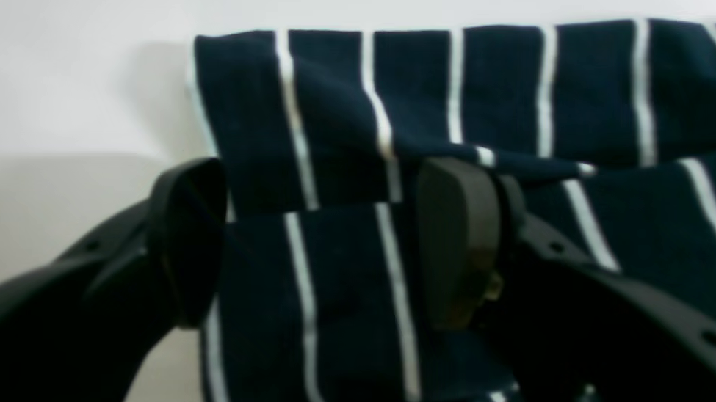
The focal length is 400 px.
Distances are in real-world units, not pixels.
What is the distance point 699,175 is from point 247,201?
147mm

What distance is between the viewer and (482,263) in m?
0.080

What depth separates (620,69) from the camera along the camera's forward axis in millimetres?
144

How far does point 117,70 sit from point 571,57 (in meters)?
0.154

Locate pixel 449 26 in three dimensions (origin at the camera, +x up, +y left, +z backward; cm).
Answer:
(5.9, -3.1, -13.9)

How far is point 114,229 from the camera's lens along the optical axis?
0.079 metres

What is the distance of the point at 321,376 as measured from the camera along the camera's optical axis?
0.359 feet

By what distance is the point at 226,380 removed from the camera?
0.110m

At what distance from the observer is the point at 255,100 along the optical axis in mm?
131

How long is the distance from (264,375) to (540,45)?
0.139 meters

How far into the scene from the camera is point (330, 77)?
133 millimetres

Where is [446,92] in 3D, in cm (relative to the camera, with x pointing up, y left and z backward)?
(3.7, -3.0, -14.1)

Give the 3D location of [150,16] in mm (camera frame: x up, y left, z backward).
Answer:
(61, 69, -129)

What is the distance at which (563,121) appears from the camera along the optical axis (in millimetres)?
144

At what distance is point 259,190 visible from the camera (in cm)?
11.7

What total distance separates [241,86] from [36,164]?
7.7cm

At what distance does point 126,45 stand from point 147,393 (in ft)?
0.406

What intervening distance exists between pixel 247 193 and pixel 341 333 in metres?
0.049
